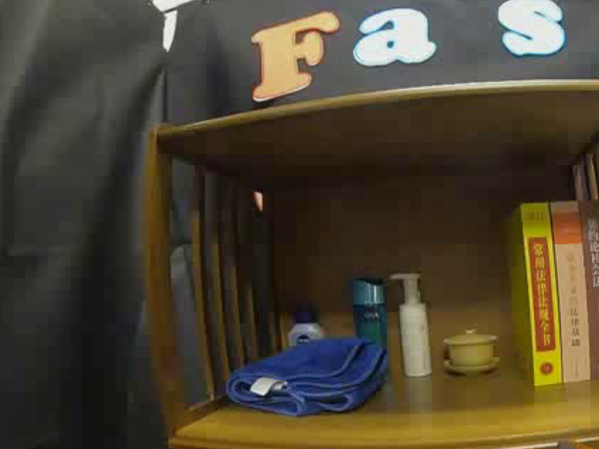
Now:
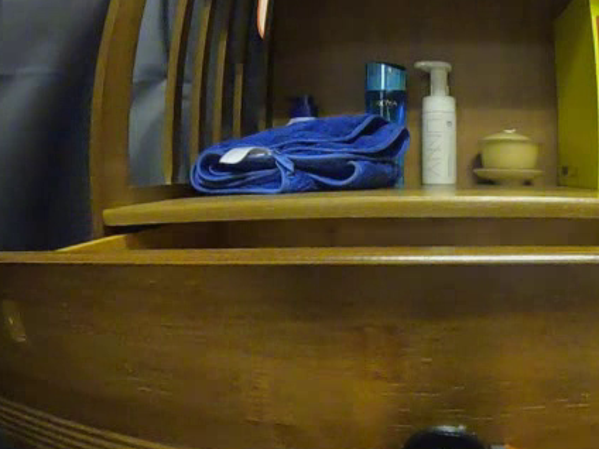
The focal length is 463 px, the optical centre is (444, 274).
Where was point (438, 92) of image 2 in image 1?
[411, 300]
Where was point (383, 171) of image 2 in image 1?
[370, 388]
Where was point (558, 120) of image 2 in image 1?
[510, 314]
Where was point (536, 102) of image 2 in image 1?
[492, 294]
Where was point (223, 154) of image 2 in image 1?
[252, 384]
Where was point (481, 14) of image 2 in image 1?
[441, 217]
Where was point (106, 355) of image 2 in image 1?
out of view
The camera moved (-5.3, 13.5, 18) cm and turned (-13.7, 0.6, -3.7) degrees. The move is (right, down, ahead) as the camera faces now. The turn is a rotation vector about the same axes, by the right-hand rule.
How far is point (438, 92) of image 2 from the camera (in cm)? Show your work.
Match in image 1: (411, 300)
Lens distortion: too large to triangulate
Estimated depth ≈ 57.1 cm
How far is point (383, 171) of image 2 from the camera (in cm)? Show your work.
Match in image 1: (370, 388)
Lens distortion: too large to triangulate
Estimated depth ≈ 43.7 cm
